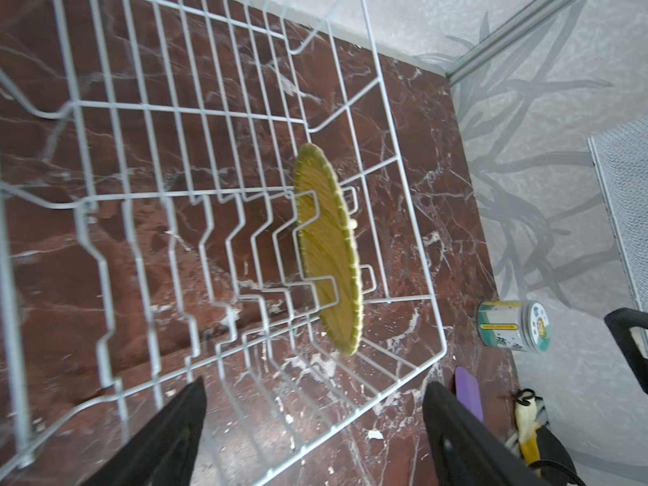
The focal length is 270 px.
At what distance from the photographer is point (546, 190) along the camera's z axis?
58.2 centimetres

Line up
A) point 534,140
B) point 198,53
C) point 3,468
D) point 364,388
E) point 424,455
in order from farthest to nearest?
point 534,140 > point 424,455 > point 364,388 > point 198,53 > point 3,468

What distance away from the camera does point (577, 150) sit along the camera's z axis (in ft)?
1.76

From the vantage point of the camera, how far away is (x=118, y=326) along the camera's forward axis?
0.748ft

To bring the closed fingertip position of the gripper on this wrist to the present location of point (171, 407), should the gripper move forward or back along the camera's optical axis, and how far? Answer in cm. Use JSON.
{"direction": "back", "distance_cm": 1.7}

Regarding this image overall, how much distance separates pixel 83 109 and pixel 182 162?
0.289 ft

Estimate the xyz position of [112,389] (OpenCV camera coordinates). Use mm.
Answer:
(-175, 113, 219)

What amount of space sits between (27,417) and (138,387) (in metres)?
0.07

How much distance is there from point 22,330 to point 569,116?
0.83m

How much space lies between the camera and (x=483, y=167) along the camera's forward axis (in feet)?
2.20

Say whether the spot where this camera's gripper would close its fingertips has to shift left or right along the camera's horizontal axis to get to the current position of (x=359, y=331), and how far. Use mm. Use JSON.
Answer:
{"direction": "right", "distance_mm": 29}

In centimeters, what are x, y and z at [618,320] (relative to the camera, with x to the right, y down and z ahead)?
(21.7, 5.4, 21.0)

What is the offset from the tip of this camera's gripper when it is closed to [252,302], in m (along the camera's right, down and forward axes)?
(-0.075, 0.011, 0.202)

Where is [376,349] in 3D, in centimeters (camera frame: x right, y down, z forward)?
(7.3, 14.1, 38.8)

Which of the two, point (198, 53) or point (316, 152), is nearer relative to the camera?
point (316, 152)

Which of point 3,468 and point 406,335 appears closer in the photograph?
point 3,468

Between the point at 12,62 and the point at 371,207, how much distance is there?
15.92 inches

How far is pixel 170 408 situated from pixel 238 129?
0.30 m

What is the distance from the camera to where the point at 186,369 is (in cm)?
22.9

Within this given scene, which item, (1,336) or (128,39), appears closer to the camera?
(1,336)

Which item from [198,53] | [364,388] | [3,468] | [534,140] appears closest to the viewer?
[3,468]

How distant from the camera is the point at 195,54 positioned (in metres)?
0.31

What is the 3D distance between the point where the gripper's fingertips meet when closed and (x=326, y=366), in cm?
25.9

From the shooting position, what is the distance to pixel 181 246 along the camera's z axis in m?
0.27

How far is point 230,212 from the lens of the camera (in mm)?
299

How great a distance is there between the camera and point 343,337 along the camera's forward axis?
233mm

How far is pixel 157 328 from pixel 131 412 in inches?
2.53
